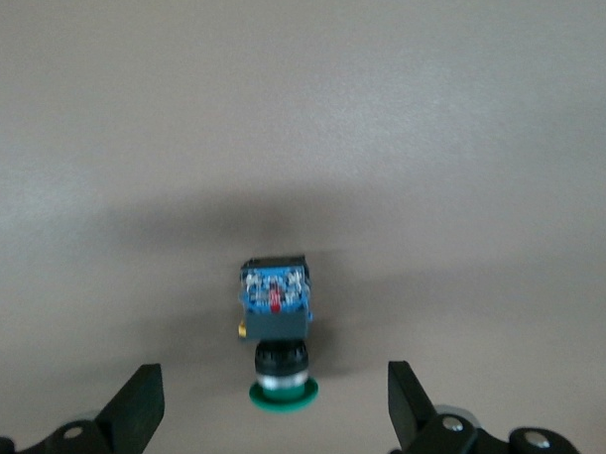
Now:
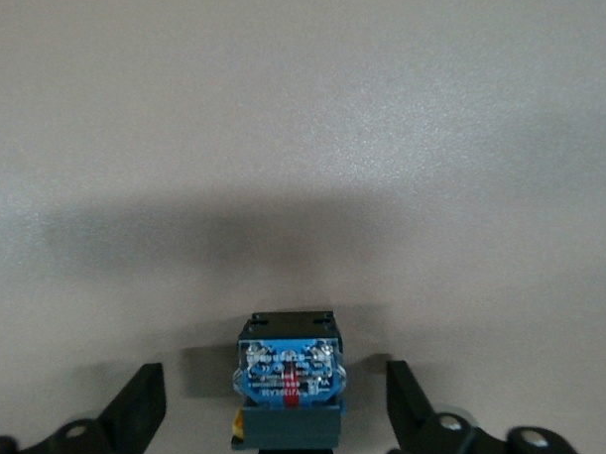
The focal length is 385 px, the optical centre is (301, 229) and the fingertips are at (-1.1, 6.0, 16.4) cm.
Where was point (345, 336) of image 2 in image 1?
[313, 271]
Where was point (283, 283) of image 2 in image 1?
[270, 237]
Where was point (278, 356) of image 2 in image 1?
[266, 279]
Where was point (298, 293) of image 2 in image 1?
[280, 243]
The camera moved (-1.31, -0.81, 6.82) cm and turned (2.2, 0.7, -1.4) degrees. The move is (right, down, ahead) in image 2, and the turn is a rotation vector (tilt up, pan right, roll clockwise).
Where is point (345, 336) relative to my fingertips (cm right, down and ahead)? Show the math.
Match in image 1: (313, 271)
Lens distortion: small
Corrected for the turn = (313, 271) rotated by (-2.2, -0.7, 1.4) degrees = (307, 286)
Shift in y = 286 - 336 = -50 px
Pixels from centre = 286 - 229 = 57 px
Depth = (focal length × move down - pixels from centre × move ahead) / shift = (385 × (-0.81) - 57 × 6.82) / (-50) = (-311.85 - 388.74) / (-50) = -700.59 / (-50) = 14.0 cm
Right of the camera = (x - centre x) × depth / focal length = (345 - 301) × 14.0 / 385 = 1.6 cm
Down from the camera = (y - centre y) × depth / focal length = (336 - 229) × 14.0 / 385 = 3.9 cm
From the fingertips = (right, down, depth) - fingertips = (1.6, 3.9, 14.0) - (-1.1, 6.0, 16.4) = (2.7, -2.1, -2.4) cm
Would the fingertips close on that exact spot? no
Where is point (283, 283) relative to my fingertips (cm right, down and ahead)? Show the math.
Match in image 1: (270, 237)
Lens distortion: small
Corrected for the turn = (270, 237) rotated by (-2.2, -0.7, 1.4) degrees = (265, 251)
Shift in y = 251 - 283 = -32 px
Pixels from centre = 251 - 229 = 22 px
Depth = (focal length × move down - pixels from centre × move ahead) / shift = (385 × (-0.81) - 22 × 6.82) / (-32) = (-311.85 - 150.04) / (-32) = -461.89 / (-32) = 14.4 cm
Right of the camera = (x - centre x) × depth / focal length = (283 - 301) × 14.4 / 385 = -0.7 cm
Down from the camera = (y - centre y) × depth / focal length = (283 - 229) × 14.4 / 385 = 2.0 cm
From the fingertips = (right, down, depth) - fingertips = (-0.7, 2.0, 14.4) - (-1.1, 6.0, 16.4) = (0.4, -4.0, -2.0) cm
Would the fingertips close on that exact spot? no
